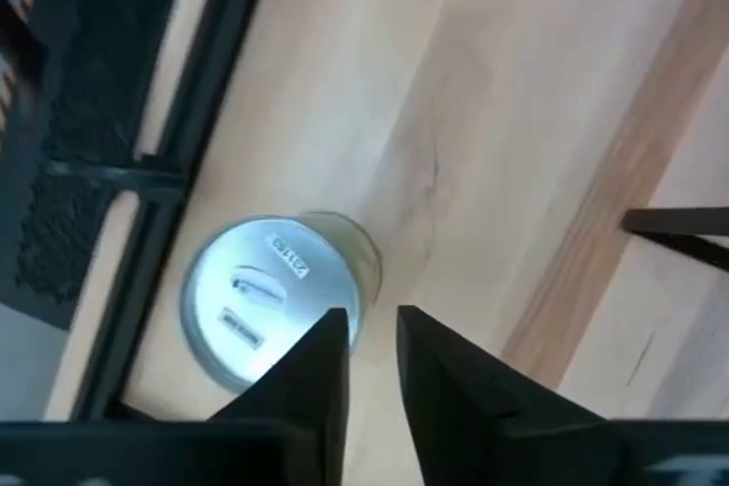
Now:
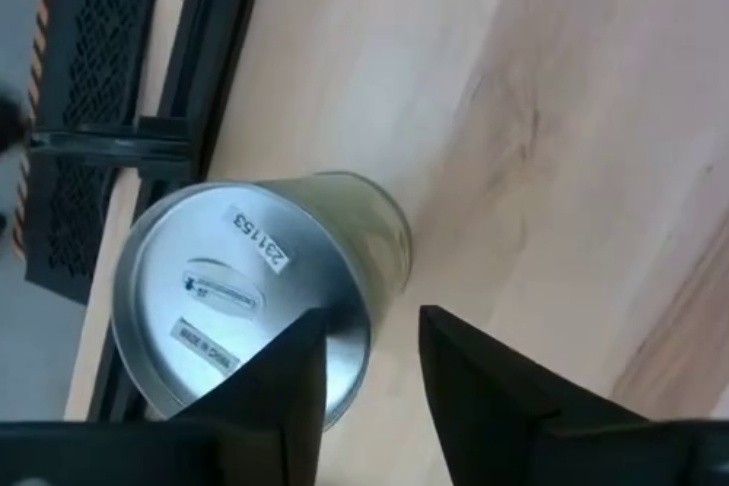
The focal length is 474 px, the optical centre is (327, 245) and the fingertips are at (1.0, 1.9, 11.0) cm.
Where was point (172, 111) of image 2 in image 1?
[167, 151]
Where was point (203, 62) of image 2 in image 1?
[193, 114]
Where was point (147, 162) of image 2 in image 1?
[146, 188]
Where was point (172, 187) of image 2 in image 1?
[162, 208]
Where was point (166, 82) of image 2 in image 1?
[165, 126]
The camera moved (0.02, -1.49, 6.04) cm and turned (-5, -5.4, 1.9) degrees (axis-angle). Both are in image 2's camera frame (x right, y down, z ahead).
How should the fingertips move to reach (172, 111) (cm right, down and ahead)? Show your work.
Match in image 1: (167, 151)
Lens distortion: small
With the camera's turn undone = (167, 151) rotated by (5, 5.4, -1.9) degrees = (209, 115)
Shift in x = 209 − 172 = 37 px
Pixels from centre = 209 − 327 = -118 px
Depth = (focal length × move right − pixels from centre × move ahead) ÷ shift = (474 × 0.02 − (-118) × 6.04) ÷ 37 = (9.48 − (-712.72)) ÷ 37 = 722.2 ÷ 37 = 19.5 cm
Right of the camera = (x − centre x) × depth ÷ focal length = (172 − 327) × 19.5 ÷ 474 = -6.4 cm
Down from the camera = (y − centre y) × depth ÷ focal length = (111 − 245) × 19.5 ÷ 474 = -5.5 cm
From the fingertips = (right, down, depth) − fingertips = (-6.4, -5.5, 19.5) − (1.0, 1.9, 11.0) = (-7.4, -7.4, 8.5) cm
Would the fingertips close on that exact spot? no
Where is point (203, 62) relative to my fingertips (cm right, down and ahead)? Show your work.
Match in image 1: (193, 114)
Lens distortion: small
With the camera's turn undone = (193, 114) rotated by (5, 5.4, -1.9) degrees = (232, 76)
Shift in x = 232 − 203 = 29 px
Pixels from centre = 232 − 327 = -95 px
Depth = (focal length × move right − pixels from centre × move ahead) ÷ shift = (474 × 0.02 − (-95) × 6.04) ÷ 29 = (9.48 − (-573.8)) ÷ 29 = 583.28 ÷ 29 = 20.1 cm
Right of the camera = (x − centre x) × depth ÷ focal length = (203 − 327) × 20.1 ÷ 474 = -5.3 cm
Down from the camera = (y − centre y) × depth ÷ focal length = (62 − 245) × 20.1 ÷ 474 = -7.8 cm
From the fingertips = (right, down, depth) − fingertips = (-5.3, -7.8, 20.1) − (1.0, 1.9, 11.0) = (-6.3, -9.7, 9.1) cm
Would the fingertips close on that exact spot? no
